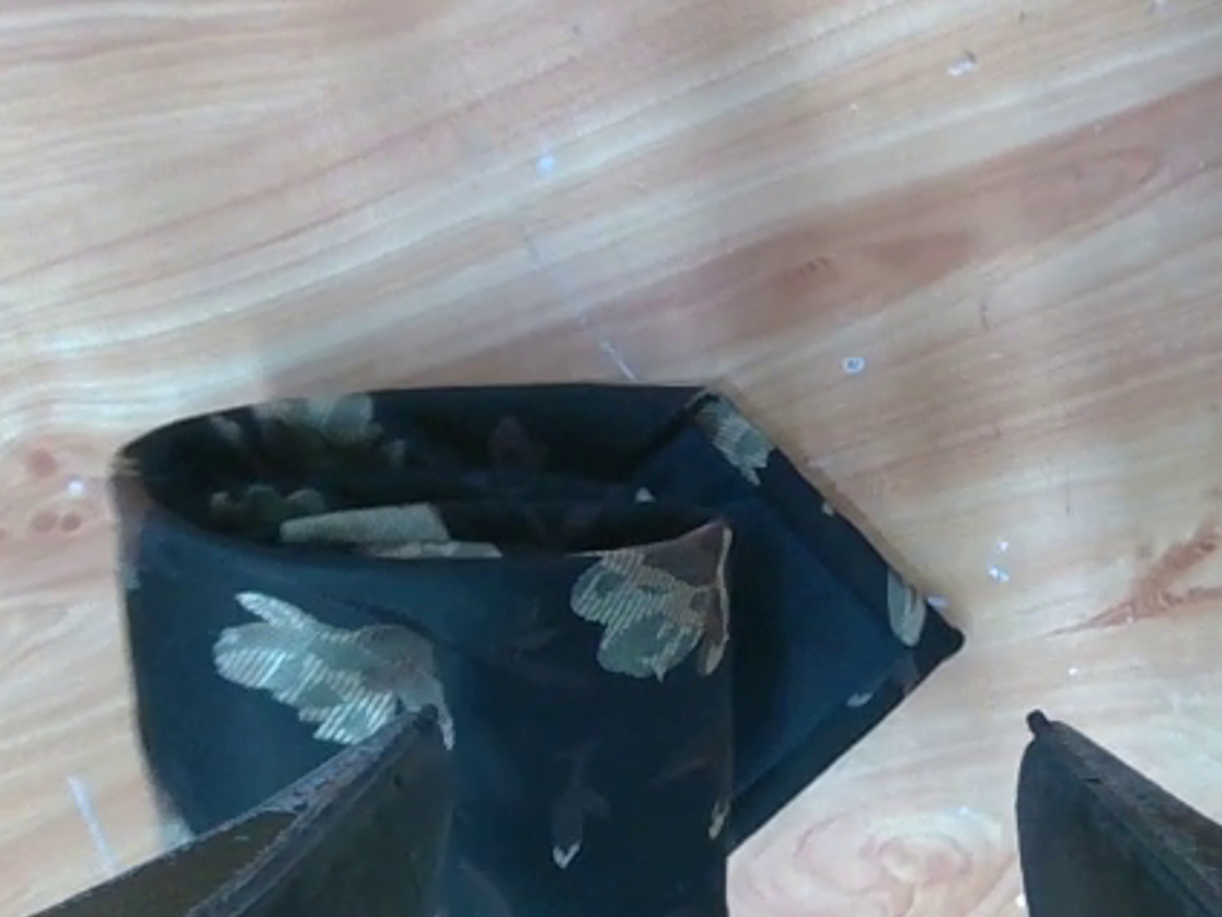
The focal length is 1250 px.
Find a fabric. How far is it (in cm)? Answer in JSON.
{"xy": [546, 560], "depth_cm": 15.0}
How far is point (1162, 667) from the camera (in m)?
0.200
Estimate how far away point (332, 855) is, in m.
0.107
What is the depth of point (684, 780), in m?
0.169
